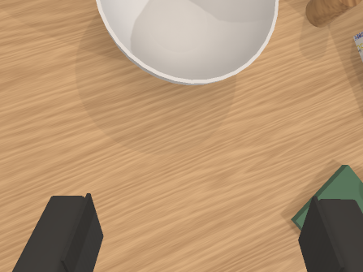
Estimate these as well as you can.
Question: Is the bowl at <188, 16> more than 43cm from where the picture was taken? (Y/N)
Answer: N.

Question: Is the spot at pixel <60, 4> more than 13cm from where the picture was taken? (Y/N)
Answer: Y.

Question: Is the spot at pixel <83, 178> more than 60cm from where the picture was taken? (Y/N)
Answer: N.

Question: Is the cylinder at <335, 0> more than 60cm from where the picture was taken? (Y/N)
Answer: N.

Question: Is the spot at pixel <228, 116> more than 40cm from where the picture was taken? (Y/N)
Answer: N.

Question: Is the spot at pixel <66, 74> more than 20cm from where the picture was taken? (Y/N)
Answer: Y.

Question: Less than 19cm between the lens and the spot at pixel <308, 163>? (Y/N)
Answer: N.

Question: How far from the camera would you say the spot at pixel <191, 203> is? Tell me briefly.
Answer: The spot at pixel <191, 203> lies at roughly 30.7cm from the camera.

